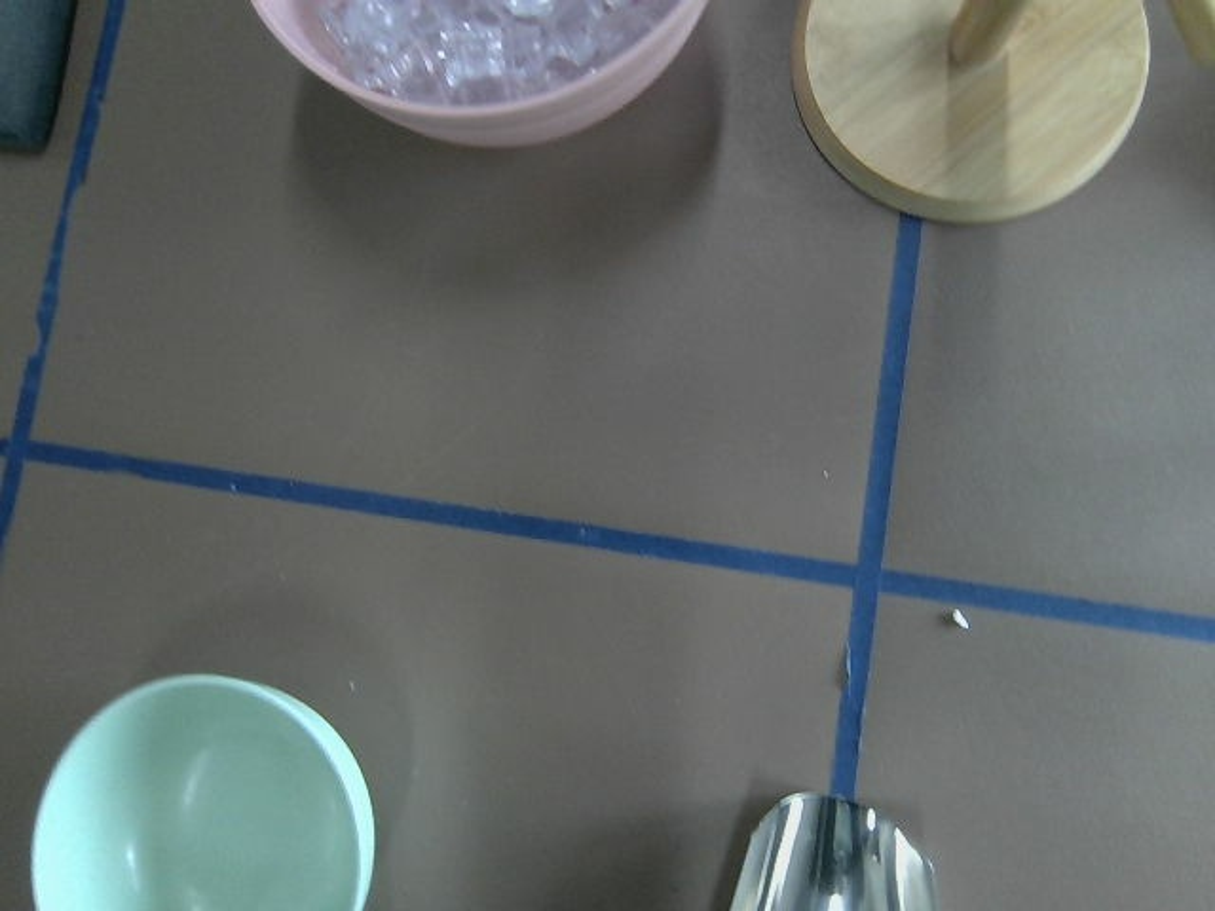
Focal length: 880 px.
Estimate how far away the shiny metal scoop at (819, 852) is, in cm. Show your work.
Real size: about 6.5 cm
Endpoints: (748, 852), (915, 852)
Size in pixels = 915 - 748 = 167 px
Depth = focal length * real size / size in pixels = 880 * 6.5 / 167 = 34.3 cm
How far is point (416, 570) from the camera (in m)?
0.390
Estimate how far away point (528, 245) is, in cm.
40.0
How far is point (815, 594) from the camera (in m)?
0.367
